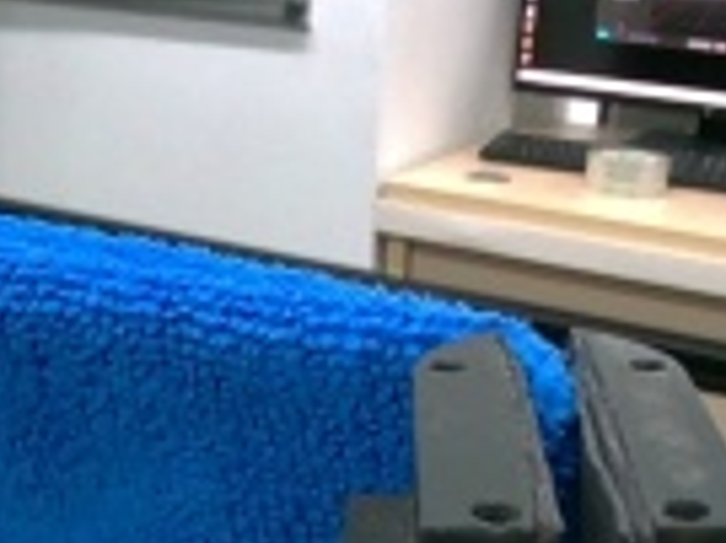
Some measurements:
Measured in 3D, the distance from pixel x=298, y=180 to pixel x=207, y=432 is 1.36 m.
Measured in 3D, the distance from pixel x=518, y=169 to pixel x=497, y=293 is 0.24 m.
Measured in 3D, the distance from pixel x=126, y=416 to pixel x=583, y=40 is 1.65 m.
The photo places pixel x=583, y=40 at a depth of 1.71 m.
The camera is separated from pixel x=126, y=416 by 0.13 m.
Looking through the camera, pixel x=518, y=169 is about 1.53 m away.
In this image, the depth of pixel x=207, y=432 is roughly 0.13 m.
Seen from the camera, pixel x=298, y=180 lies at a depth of 1.48 m.
